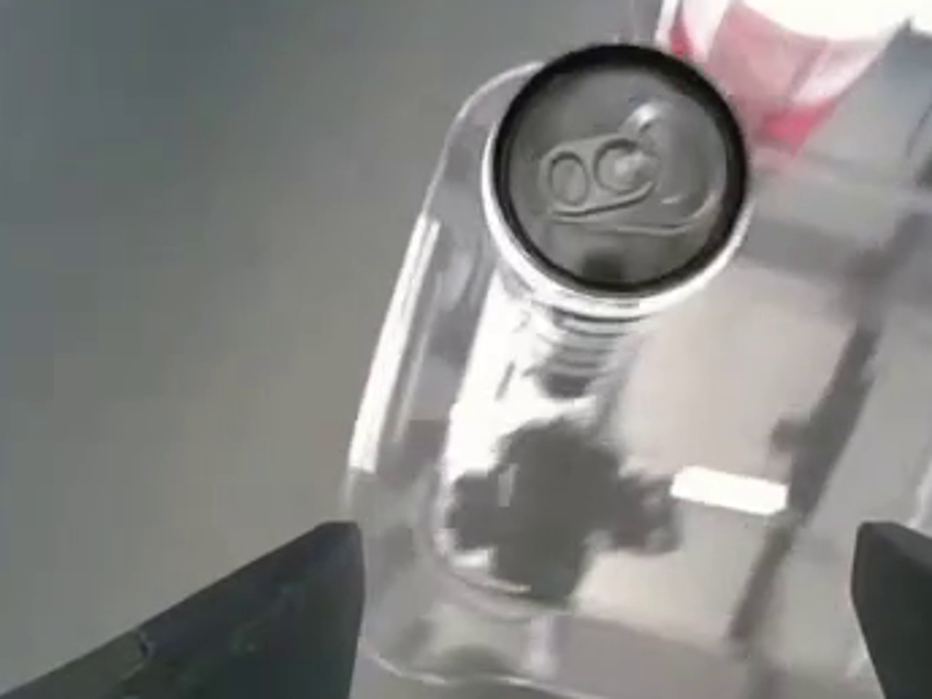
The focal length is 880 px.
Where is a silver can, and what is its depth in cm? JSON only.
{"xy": [619, 150], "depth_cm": 18.0}
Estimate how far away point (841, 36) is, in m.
0.23
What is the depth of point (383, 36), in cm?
35.6
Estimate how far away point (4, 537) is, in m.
0.35
